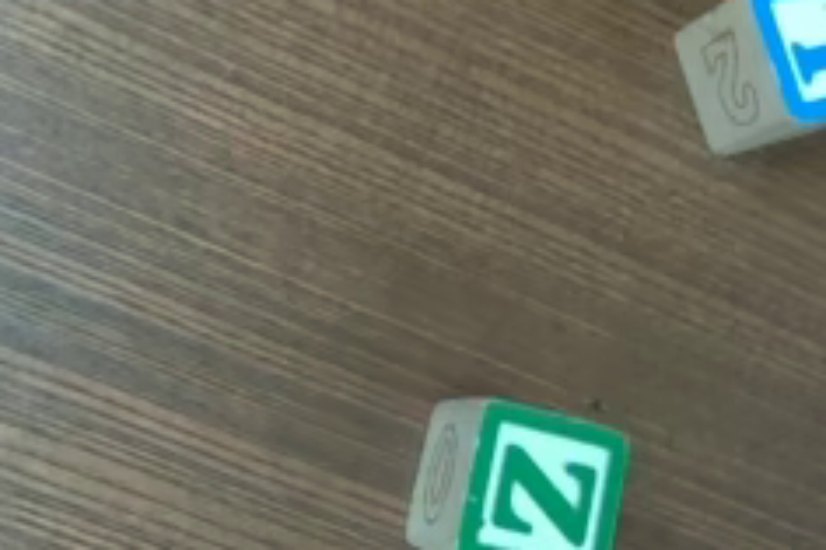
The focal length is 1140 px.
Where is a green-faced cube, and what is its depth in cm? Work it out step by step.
Pixel: (516, 492)
Endpoints: (423, 466), (616, 514)
Size in the image = √((616 - 423)² + (514 - 466)²) = 199 px
True size ≈ 3.8 cm
Distance from the camera = focal length × true size / size in the image = 1140 × 3.8 / 199 = 21.8 cm
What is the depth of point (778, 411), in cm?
25.6
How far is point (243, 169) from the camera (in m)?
0.242
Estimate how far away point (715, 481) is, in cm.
25.0
